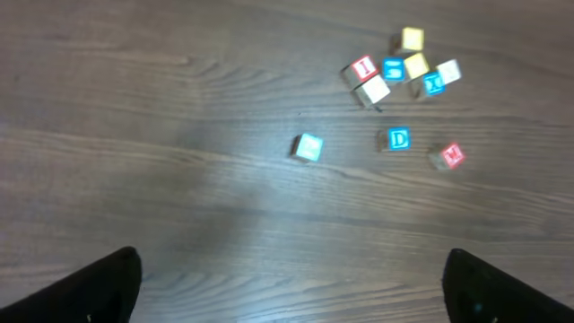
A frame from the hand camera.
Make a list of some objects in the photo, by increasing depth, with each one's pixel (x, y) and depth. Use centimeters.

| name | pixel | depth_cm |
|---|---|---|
| light blue block | [308, 147] | 38.3 |
| white wooden block | [363, 69] | 40.1 |
| white wooden block | [375, 90] | 40.4 |
| light blue block | [399, 138] | 40.8 |
| light blue block | [394, 70] | 41.0 |
| yellow wooden block | [413, 39] | 41.7 |
| yellow wooden block | [416, 65] | 41.8 |
| light blue block | [433, 84] | 42.1 |
| white wooden block | [449, 71] | 42.7 |

